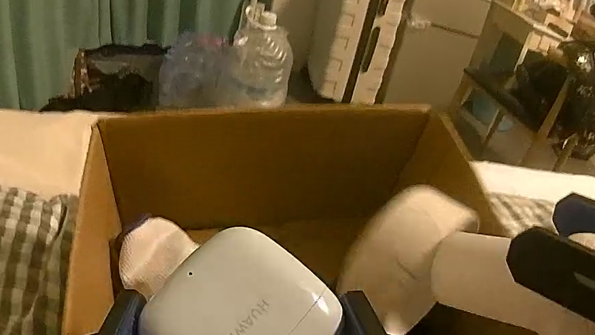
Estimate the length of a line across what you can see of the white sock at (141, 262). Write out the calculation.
Physical span ≈ 5.0 cm
Endpoints: (122, 284), (176, 224)
Apparent span = √((176 − 122)² + (284 − 224)²) = 81 px
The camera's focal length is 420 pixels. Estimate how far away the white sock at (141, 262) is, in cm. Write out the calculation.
Distance from the camera = focal length × physical span ÷ apparent span = 420 × 5.0 ÷ 81 = 25.9 cm
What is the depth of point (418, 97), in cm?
183.8
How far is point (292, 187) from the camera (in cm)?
29.4
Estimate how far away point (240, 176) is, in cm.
27.9
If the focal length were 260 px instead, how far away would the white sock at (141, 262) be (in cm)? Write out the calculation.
Distance from the camera = focal length × physical span ÷ apparent span = 260 × 5.0 ÷ 81 = 16.0 cm
